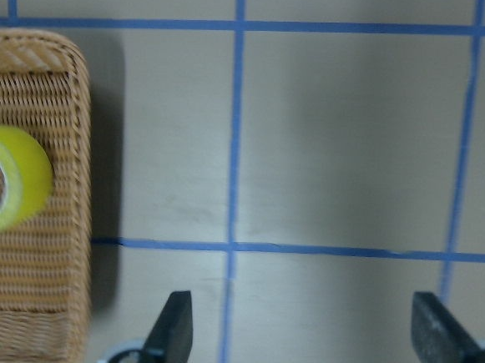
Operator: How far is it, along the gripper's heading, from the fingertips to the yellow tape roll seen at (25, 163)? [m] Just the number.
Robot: 0.232
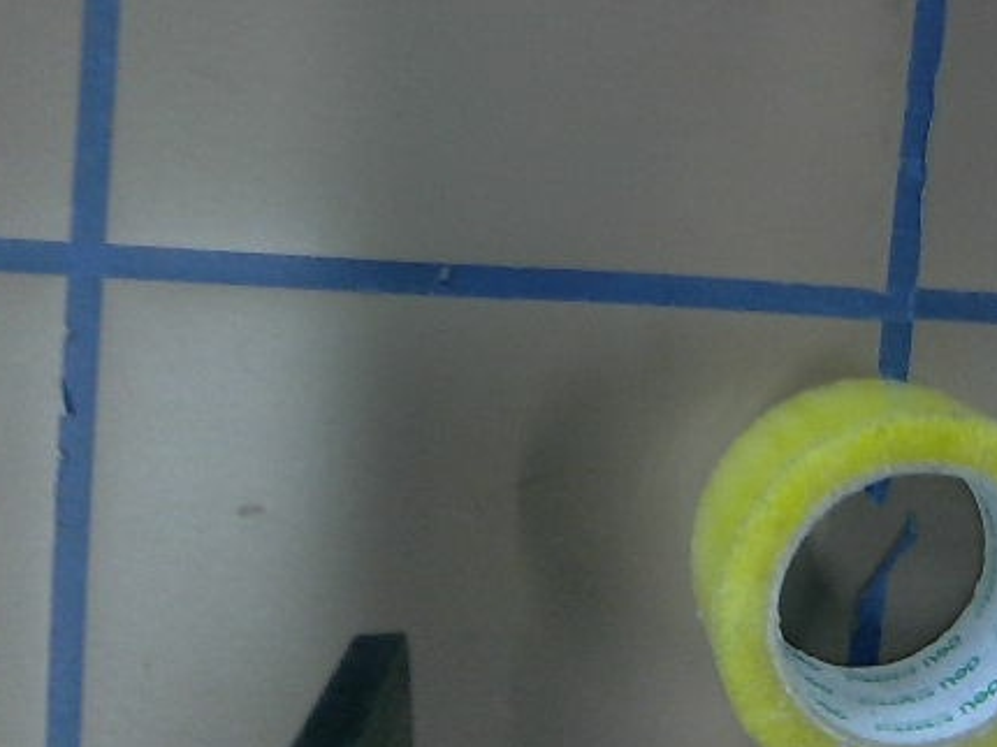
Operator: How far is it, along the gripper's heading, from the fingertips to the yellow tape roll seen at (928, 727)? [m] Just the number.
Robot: 0.123
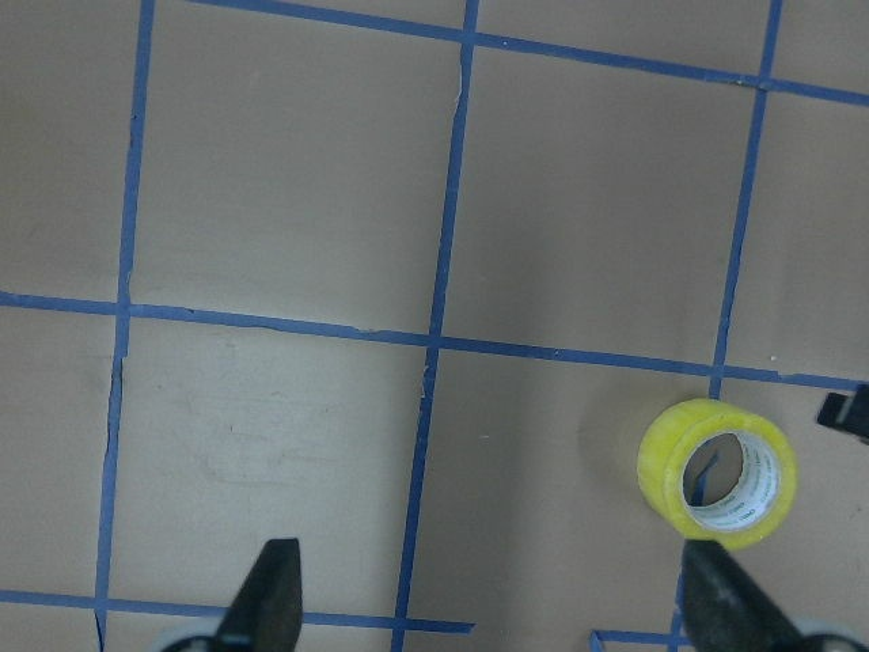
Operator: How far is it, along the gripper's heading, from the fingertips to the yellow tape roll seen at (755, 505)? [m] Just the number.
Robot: 0.335
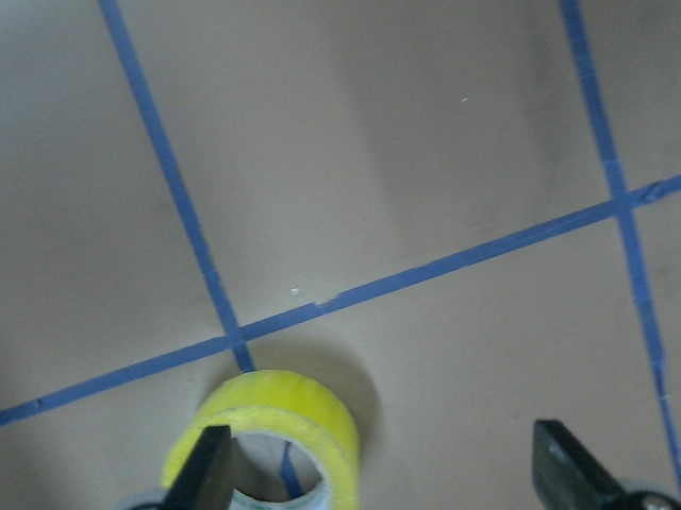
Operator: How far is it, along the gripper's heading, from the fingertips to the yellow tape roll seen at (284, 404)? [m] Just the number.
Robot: 0.112
